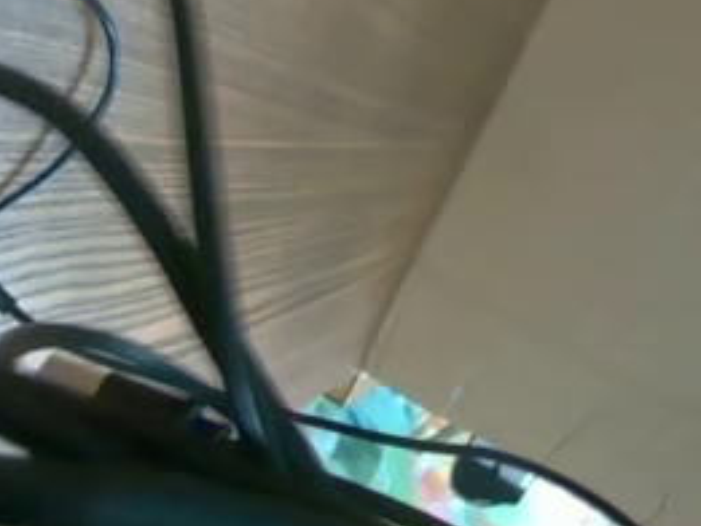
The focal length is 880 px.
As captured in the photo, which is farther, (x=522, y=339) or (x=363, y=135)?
(x=522, y=339)

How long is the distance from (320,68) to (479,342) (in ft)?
1.531

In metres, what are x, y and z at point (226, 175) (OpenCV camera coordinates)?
(-0.060, -0.044, 0.447)

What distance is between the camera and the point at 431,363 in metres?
0.899

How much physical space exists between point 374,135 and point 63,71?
0.314 m

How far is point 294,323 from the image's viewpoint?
662 mm

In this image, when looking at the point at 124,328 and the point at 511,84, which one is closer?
the point at 124,328

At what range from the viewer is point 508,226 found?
0.843 metres

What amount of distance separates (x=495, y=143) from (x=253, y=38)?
477 mm

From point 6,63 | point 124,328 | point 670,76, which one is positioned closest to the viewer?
point 6,63

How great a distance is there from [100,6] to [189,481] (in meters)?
0.246

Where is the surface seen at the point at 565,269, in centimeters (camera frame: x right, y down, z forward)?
(20.9, 0.7, 83.0)

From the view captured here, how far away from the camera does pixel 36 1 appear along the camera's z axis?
276 millimetres

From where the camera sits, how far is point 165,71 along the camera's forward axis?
0.354 metres

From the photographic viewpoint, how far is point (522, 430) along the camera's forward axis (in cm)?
87.7

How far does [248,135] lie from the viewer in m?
0.443

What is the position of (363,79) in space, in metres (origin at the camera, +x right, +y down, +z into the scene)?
(0.009, -0.113, 0.530)

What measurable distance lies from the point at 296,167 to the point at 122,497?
43.8 centimetres

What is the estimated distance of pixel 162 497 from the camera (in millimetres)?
89

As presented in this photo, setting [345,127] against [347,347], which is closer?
[345,127]

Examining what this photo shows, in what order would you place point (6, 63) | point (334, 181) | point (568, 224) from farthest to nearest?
point (568, 224), point (334, 181), point (6, 63)

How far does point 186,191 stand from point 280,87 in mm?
72

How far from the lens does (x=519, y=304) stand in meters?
0.853
